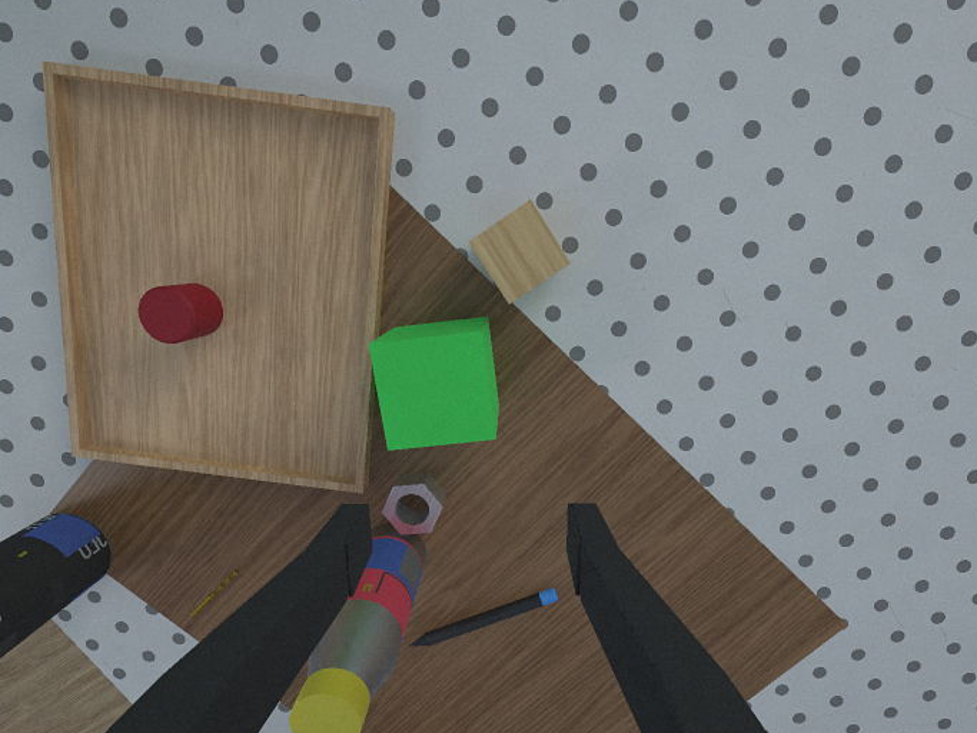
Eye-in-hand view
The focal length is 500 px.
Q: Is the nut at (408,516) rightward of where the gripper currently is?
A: No
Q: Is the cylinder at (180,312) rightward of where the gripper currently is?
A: No
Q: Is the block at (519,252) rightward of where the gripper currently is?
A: Yes
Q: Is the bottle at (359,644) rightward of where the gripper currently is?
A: No
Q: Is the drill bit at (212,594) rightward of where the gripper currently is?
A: No
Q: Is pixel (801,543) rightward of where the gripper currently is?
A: Yes
